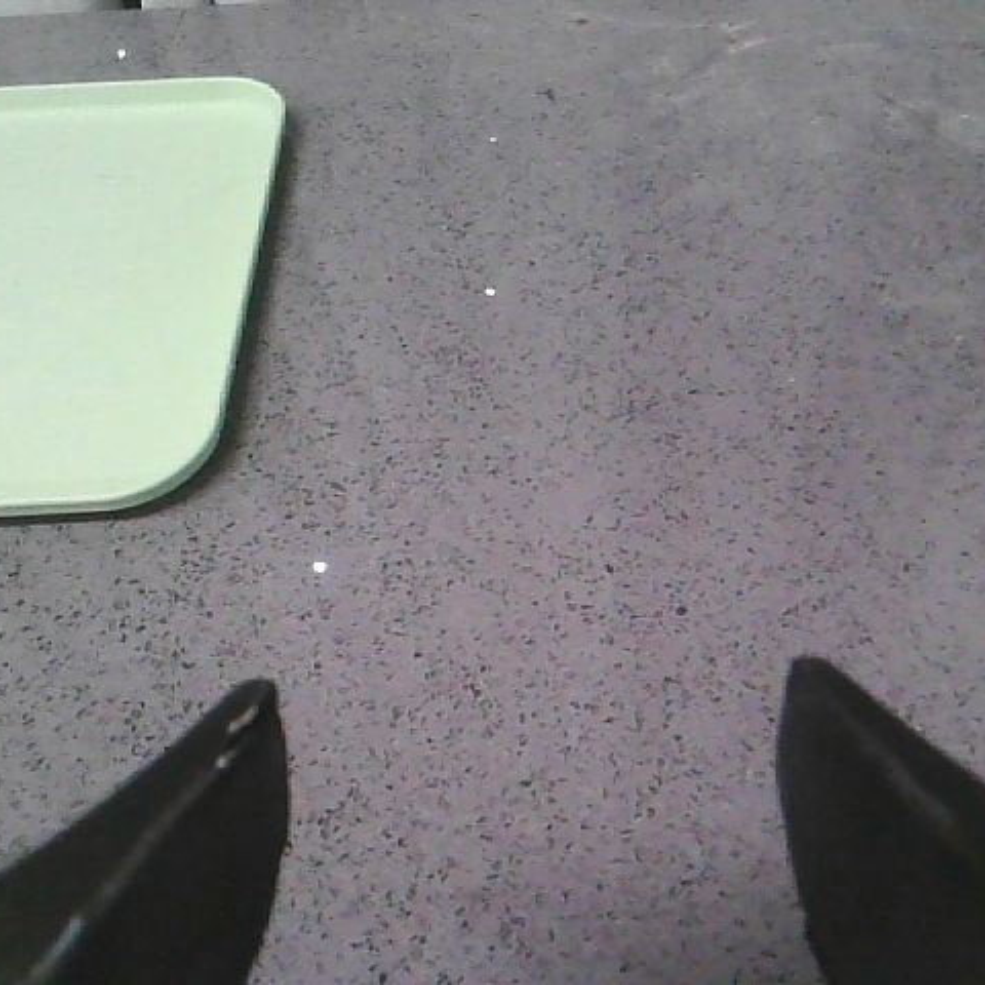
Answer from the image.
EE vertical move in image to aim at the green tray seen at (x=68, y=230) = up
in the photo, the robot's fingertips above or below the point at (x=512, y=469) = below
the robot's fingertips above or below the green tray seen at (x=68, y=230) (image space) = below
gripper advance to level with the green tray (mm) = 351
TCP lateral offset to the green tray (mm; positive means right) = -204
